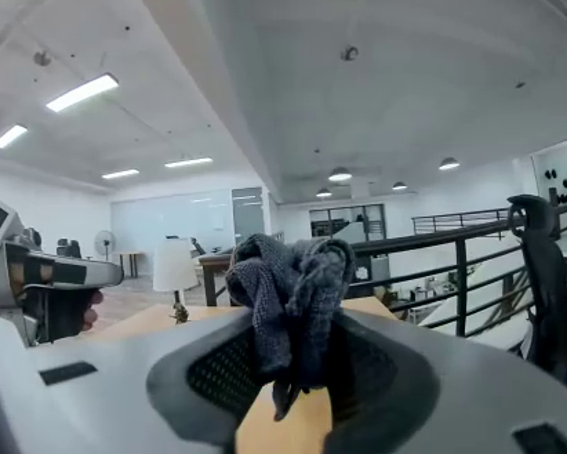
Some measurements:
Query: If I drew a straight line from the point at (395,106) to the point at (145,220), how long would it be (cm)? Just the number.
Result: 689
Query: If I drew a straight line from the point at (247,18) to the point at (319,134), how long would it be (cm)? Just the number.
Result: 319
Query: If I drew a straight line from the point at (426,54) to the point at (249,131), how long would it be (cm)? Just the number.
Result: 288
Query: How far does the point at (249,131) lie from the point of view of this shot (cm)? Just the number.
Result: 201
Query: How much farther off is the point at (149,175) than the point at (426,54) (cm)? Just the number.
Result: 349
Query: What depth would a depth sensor at the camera report for the point at (319,134) (cm)? Just the number.
Result: 459
